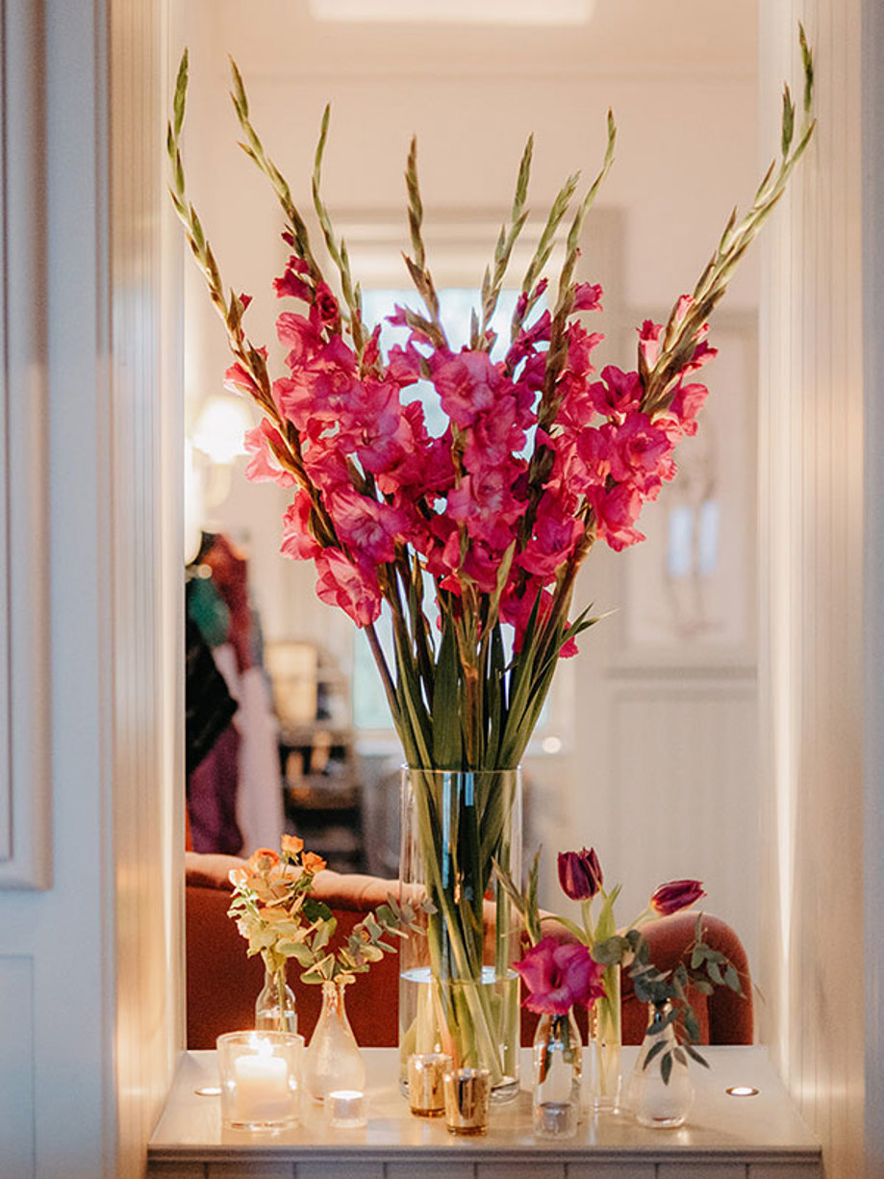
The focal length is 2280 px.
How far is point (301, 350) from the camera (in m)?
2.194
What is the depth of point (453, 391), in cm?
211.6
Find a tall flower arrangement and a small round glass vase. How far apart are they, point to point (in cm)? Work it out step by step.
Tall flower arrangement: at (465, 478), depth ≈ 212.3 cm
Small round glass vase: at (660, 1078), depth ≈ 223.4 cm
Offset in the image plane ≈ 61.1 cm
Depth offset = 223.4 - 212.3 = 11.1 cm
Straight-line distance = √(offset in the image plane² + depth offset²) = √(61.1² + 11.1²) = 62.1 cm
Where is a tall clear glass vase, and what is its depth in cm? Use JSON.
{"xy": [461, 922], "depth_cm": 224.5}
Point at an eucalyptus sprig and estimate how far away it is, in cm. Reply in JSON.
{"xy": [355, 943], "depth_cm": 228.4}
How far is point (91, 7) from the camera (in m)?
2.076
